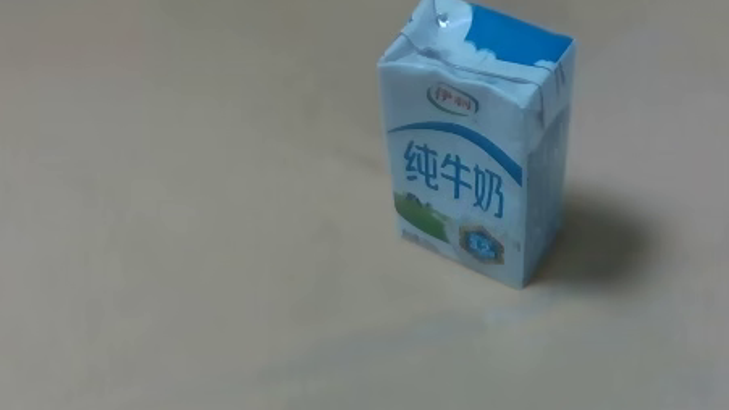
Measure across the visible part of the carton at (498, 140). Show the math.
Actual size ~ 7.1 cm
Edges: (384, 131), (566, 146)
Size in pixels = sqrt((566 - 384)**2 + (146 - 131)**2) = 183 px
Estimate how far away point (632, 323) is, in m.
0.411
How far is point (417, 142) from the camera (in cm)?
38.0
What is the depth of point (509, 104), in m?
0.338
